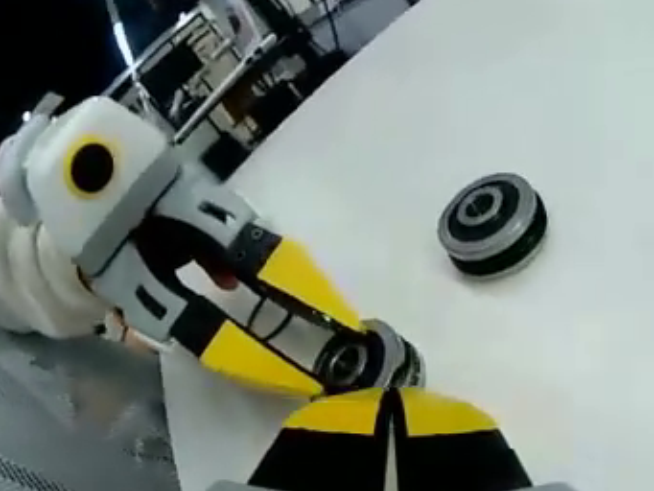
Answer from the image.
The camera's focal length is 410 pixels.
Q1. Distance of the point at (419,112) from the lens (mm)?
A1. about 298 millimetres

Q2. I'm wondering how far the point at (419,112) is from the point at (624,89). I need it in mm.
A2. about 168 millimetres

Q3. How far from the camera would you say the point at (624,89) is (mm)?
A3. about 151 millimetres

